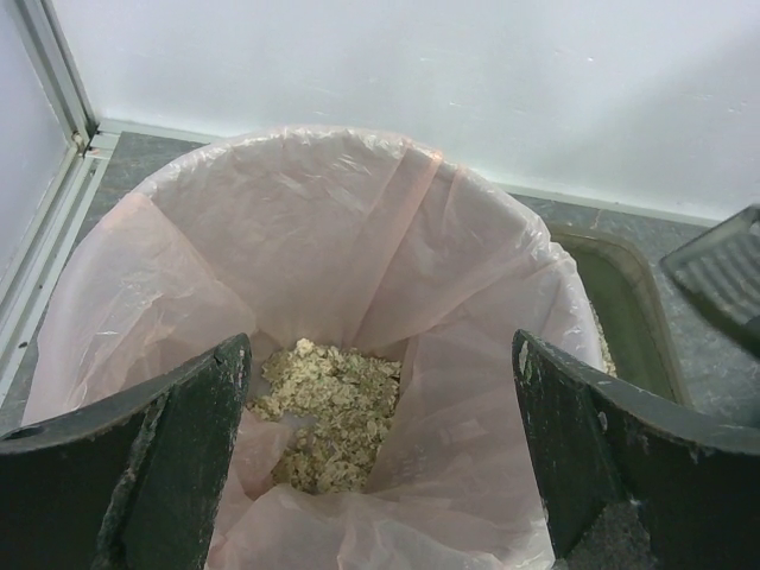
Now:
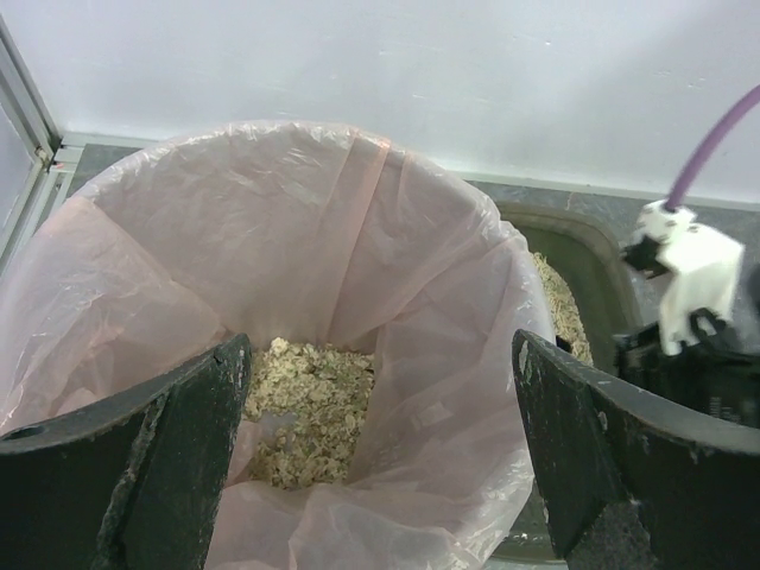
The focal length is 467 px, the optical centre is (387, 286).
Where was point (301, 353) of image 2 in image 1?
[325, 355]
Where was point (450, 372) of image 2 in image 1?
[486, 389]
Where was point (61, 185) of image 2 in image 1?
[95, 171]
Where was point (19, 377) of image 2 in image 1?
[81, 373]
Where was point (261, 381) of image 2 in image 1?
[285, 381]
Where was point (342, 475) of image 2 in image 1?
[361, 481]
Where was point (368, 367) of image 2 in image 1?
[393, 374]
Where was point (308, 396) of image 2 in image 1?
[330, 398]
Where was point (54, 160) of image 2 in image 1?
[89, 146]
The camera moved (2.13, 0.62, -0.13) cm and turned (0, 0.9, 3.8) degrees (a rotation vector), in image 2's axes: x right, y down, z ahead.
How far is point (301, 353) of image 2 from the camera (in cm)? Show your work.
In image 1: (325, 355)
Lens distortion: small
Corrected for the turn = (325, 355) rotated by (0, -0.9, -3.8) degrees = (322, 359)
Parallax in x = 322 − 301 = 21 px
Pixels from centre = 322 − 387 = -65 px
Depth = (focal length × move right − pixels from centre × move ahead) ÷ parallax = (467 × 2.13 − (-65) × (-0.13)) ÷ 21 = (994.71 − 8.45) ÷ 21 = 986.26 ÷ 21 = 47.0 cm
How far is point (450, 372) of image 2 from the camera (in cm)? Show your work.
In image 1: (486, 389)
Lens distortion: small
Corrected for the turn = (486, 389) rotated by (0, -0.9, -3.8) degrees = (485, 382)
Parallax in x = 485 − 450 = 35 px
Pixels from centre = 485 − 387 = 98 px
Depth = (focal length × move right − pixels from centre × move ahead) ÷ parallax = (467 × 2.13 − 98 × (-0.13)) ÷ 35 = (994.71 − (-12.74)) ÷ 35 = 1007.45 ÷ 35 = 28.8 cm
